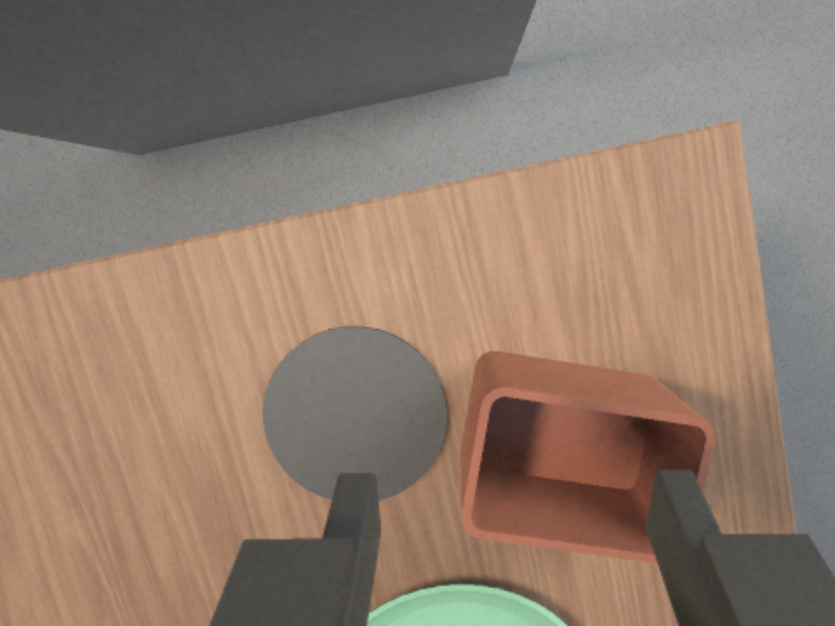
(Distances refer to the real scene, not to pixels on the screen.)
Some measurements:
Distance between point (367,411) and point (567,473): 11.2 cm
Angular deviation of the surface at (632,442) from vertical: 90 degrees
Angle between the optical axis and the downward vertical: 10 degrees
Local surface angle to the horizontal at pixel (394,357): 0 degrees
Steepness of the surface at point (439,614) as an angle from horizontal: 0 degrees
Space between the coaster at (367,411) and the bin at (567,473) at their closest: 1.0 cm
